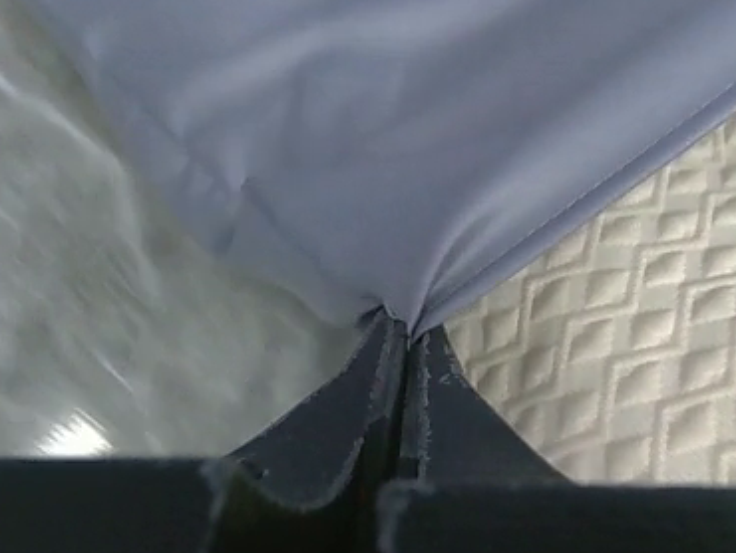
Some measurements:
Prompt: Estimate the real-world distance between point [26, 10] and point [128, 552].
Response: 451 millimetres.

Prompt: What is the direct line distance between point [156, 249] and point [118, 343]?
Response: 51 millimetres.

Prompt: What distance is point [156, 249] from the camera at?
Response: 415 millimetres.

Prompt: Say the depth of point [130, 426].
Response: 394 millimetres.

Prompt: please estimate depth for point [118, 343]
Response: 401 millimetres.

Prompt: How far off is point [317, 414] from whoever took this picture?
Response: 96 millimetres.

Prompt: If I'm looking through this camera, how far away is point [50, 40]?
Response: 425 millimetres.

